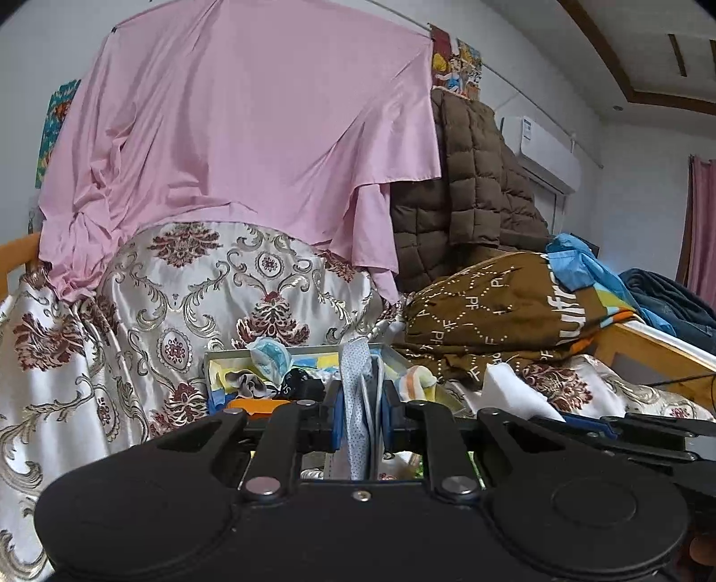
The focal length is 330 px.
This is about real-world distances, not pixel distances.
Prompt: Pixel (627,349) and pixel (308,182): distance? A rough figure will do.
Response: 104 cm

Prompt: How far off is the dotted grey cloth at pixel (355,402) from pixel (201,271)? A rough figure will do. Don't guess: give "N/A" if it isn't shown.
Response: 57 cm

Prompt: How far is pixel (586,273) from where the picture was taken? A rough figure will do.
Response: 60 cm

